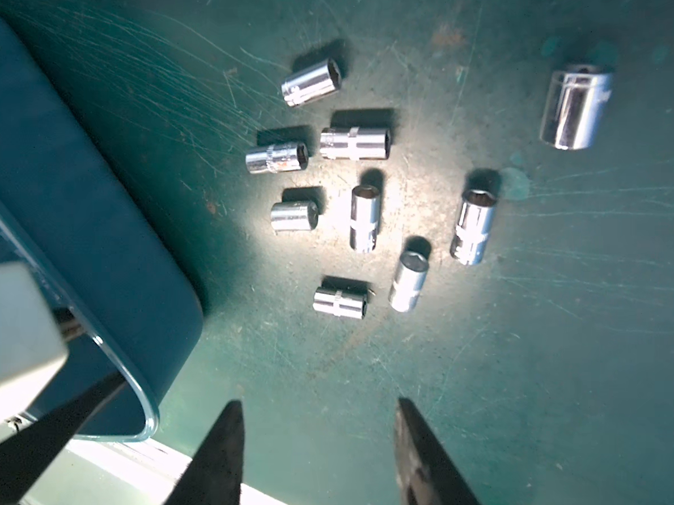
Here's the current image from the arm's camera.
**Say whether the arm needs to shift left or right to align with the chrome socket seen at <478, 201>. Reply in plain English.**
Horizontally, the chrome socket seen at <478, 201> is offset from the gripper to the right.

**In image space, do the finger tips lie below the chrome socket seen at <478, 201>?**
Yes.

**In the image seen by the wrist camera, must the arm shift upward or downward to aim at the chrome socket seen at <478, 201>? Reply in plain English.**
To point straight at the chrome socket seen at <478, 201>, the robot's hand shifts in its camera picture up.

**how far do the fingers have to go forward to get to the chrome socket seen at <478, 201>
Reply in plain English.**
The axial distance from the jaws to the chrome socket seen at <478, 201> is 6.4 centimetres.

